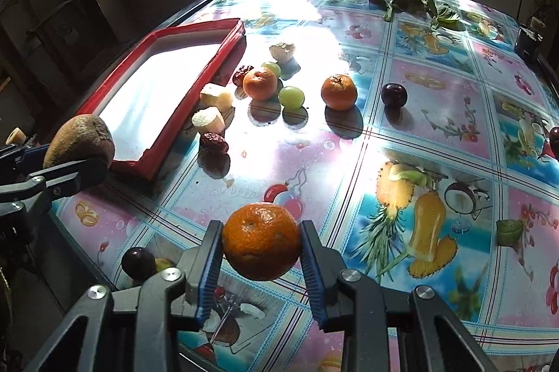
(1) Looking through the camera, which side of the orange @ 261,235 does the brown kiwi sit on, right or left?
Solution: left
(2) If the brown kiwi were pushed a little toward the right edge of the frame, would it get farther from the centre?
Solution: no
